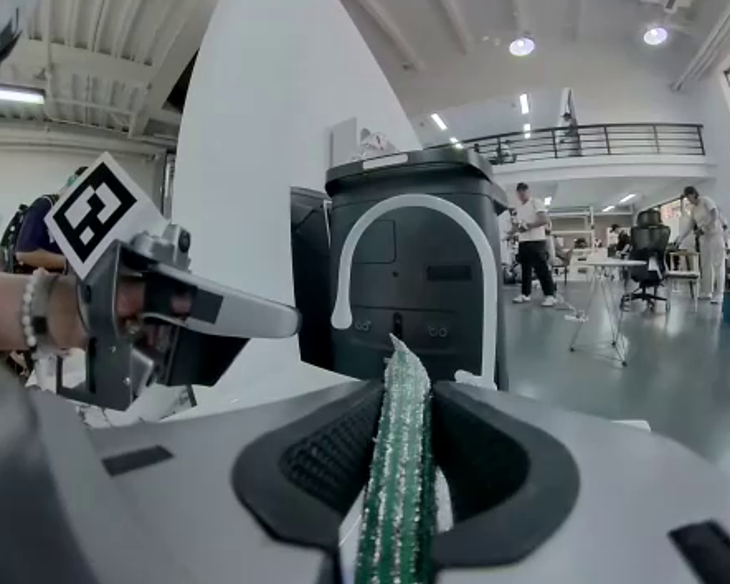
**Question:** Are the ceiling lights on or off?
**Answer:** The ceiling lights are on.

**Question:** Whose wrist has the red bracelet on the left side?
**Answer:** The bracelet is white beads, not red; it's on the person holding the other gripper.

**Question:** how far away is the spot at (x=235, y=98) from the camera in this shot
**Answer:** That's 44.4 cm.

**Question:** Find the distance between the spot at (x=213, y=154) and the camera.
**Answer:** 43.9 cm from the camera.

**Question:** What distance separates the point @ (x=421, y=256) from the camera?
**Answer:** The camera is 64.1 cm from the point @ (x=421, y=256).

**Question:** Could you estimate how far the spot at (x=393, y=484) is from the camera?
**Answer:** It's 7.4 cm away.

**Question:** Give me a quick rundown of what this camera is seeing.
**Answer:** Wide-angle view of a bright indoor workspace with a grey floor and a railed upper level, with a few people in the background. A large black container with a pale curved strip across its front sits ahead, and another hand-held gripper with a black-and-white square marker is on the left. In the foreground, dark jaws are around a striped, glittery item.

